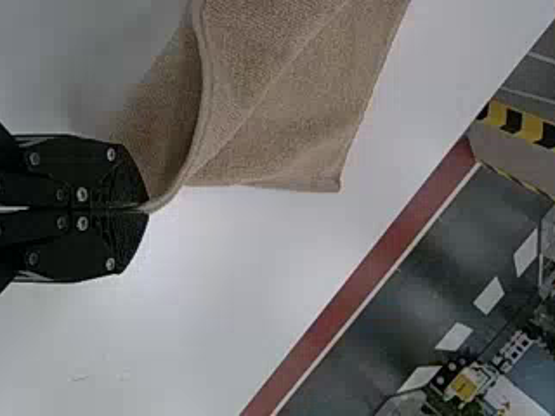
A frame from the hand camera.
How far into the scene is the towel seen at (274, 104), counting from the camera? 30.3 centimetres
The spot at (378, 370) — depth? 455.9 centimetres
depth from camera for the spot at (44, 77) 20.5 centimetres
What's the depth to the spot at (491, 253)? 490.1 centimetres
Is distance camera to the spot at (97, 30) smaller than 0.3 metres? yes
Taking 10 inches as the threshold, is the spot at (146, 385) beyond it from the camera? yes
